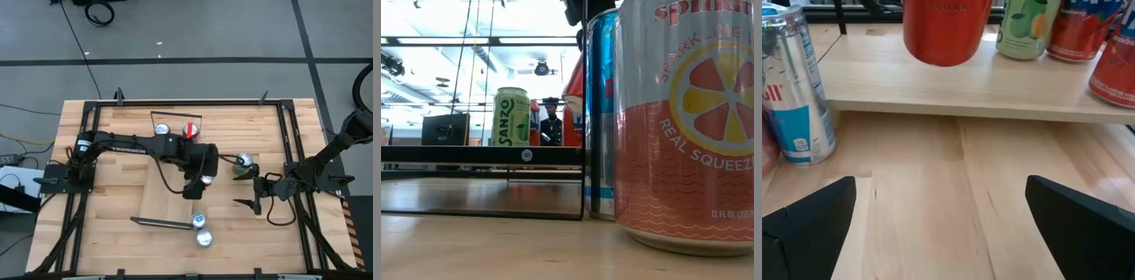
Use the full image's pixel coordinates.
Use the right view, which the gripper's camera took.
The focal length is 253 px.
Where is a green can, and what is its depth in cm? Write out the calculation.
Pixel: (1024, 28)
Edges: (998, 29), (1047, 29)
Apparent span = 1047 - 998 = 49 px
Physical span ≈ 5.9 cm
Distance from the camera = focal length · physical span / apparent span = 253 · 5.9 / 49 = 30.5 cm
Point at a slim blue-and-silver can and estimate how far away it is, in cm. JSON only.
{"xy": [786, 86], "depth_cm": 19.1}
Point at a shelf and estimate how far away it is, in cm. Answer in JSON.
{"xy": [985, 88], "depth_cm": 28.1}
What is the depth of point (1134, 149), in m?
0.277
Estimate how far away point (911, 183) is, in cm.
23.0
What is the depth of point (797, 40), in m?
0.184
